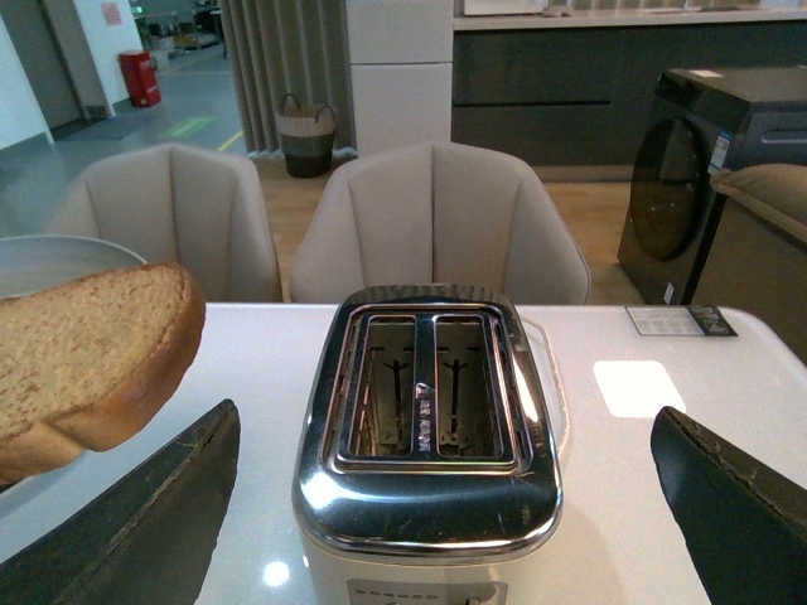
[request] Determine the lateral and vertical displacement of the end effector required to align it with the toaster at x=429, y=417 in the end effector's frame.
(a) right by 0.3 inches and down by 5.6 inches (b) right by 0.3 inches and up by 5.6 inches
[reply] a
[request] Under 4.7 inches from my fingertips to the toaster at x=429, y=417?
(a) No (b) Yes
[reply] a
